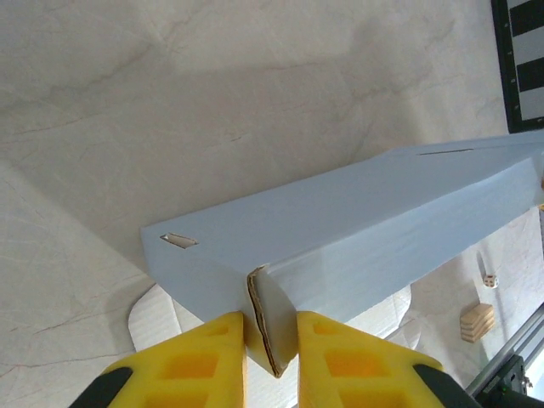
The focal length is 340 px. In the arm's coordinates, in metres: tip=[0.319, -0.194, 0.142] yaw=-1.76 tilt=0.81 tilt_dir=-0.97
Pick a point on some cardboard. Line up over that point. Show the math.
Cardboard: pixel (346, 235)
Where the gripper would land: (270, 331)
Error right in the picture ≈ 0.023 m
Error up in the picture ≈ 0.026 m
Picture right, in the arm's axes = (cos(yaw), sin(yaw)) = (cos(-1.76), sin(-1.76)) = (-0.188, -0.982)
Picture up, in the arm's axes = (-sin(yaw), cos(yaw)) = (0.982, -0.188)
Move = error right × picture right + error up × picture up = 0.023 × (-0.188, -0.982) + 0.026 × (0.982, -0.188) = (0.021, -0.027) m
Goal = tip + move = (0.319, -0.194) + (0.021, -0.027) = (0.340, -0.221) m
Distance to move = √(0.021² + (-0.027)²) = 0.034 m
Lined up already (within 0.02 m)? 0.034 ≥ 0.02, so no
